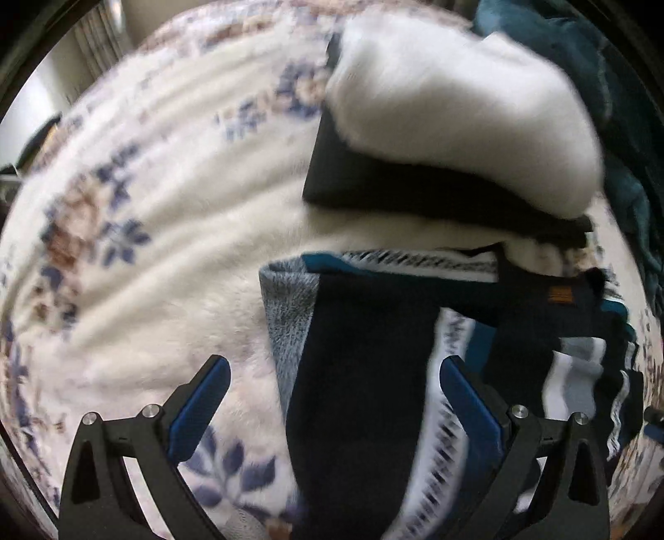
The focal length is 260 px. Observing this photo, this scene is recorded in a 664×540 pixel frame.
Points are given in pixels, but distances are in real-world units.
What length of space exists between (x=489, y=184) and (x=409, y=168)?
71 millimetres

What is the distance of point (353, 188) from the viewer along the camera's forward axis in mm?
182

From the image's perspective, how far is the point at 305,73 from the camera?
0.283 metres

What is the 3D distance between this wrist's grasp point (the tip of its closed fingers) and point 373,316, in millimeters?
38

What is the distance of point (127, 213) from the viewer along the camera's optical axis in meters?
0.192

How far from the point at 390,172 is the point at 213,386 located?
169 mm

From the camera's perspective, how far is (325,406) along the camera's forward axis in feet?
0.477

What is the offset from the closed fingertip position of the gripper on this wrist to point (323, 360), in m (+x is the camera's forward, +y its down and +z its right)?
(0.022, 0.018, -0.008)

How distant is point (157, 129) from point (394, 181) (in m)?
0.316

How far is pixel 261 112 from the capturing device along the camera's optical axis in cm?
24.8

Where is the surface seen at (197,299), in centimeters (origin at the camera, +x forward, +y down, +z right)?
(17.6, 1.8, -10.9)

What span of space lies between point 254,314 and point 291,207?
0.094 metres

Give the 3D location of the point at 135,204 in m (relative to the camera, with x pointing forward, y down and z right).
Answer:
(0.196, -0.076, -0.213)

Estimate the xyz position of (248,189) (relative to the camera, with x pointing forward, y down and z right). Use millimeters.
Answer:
(210, -78, -81)

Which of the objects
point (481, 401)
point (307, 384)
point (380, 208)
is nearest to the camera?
point (481, 401)

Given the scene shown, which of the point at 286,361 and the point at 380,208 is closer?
the point at 286,361

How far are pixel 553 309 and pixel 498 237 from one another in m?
0.093

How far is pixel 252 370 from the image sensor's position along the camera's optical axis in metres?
0.167

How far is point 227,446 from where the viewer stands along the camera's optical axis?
0.145 m

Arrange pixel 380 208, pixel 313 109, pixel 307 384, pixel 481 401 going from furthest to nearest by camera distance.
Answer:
1. pixel 313 109
2. pixel 380 208
3. pixel 307 384
4. pixel 481 401

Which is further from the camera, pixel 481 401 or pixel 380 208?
pixel 380 208

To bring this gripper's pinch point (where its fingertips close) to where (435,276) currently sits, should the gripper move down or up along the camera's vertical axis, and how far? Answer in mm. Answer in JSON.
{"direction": "up", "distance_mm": 34}

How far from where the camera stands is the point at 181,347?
163 mm

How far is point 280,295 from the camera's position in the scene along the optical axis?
0.160 meters

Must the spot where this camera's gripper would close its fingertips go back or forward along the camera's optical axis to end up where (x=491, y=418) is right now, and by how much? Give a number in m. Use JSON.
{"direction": "back", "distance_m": 0.070}

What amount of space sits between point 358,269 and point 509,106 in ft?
0.494
